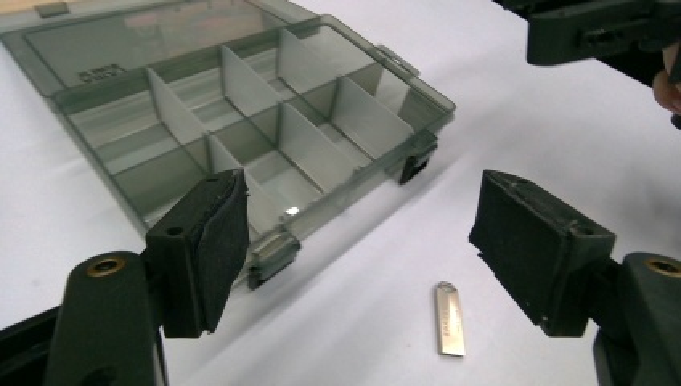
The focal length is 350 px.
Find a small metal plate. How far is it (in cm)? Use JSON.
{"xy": [450, 325], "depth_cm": 18.3}
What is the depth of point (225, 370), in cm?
15.4
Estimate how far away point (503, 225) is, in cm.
9.1
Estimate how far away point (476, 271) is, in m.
0.210
